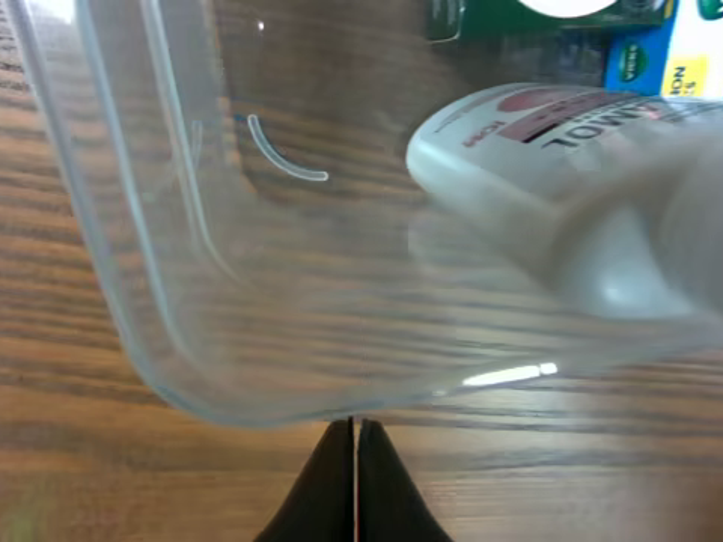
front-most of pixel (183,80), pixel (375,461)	pixel (375,461)
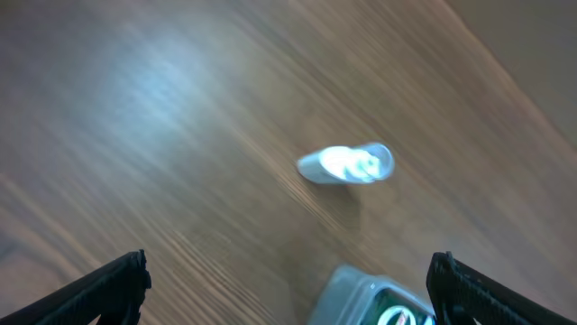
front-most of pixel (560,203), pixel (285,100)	pixel (285,100)
